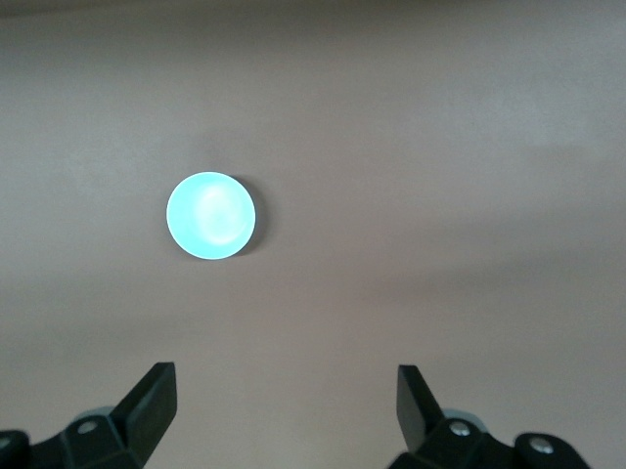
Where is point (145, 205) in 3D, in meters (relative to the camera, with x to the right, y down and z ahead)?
(-0.250, -0.045, 0.553)

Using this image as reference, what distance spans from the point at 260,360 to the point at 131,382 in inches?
8.19

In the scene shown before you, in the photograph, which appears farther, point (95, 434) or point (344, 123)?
point (344, 123)

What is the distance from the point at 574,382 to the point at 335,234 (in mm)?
457

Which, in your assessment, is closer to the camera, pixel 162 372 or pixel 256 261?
pixel 162 372

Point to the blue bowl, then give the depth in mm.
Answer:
[210,216], 551 mm

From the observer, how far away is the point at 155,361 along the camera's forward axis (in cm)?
58.8

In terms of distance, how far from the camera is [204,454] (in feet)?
2.01

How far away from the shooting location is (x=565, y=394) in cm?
60.5

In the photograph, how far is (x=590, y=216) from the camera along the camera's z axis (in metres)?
0.57

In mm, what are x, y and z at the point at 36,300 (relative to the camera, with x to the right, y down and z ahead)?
(-424, 98, 570)

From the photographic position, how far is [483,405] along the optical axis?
23.86 inches

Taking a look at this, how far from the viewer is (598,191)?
56.0 centimetres

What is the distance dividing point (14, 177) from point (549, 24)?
2.600 ft

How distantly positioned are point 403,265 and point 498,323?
0.588 ft

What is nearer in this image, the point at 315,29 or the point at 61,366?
the point at 315,29

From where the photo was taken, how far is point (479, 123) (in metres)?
0.54

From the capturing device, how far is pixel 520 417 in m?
0.61
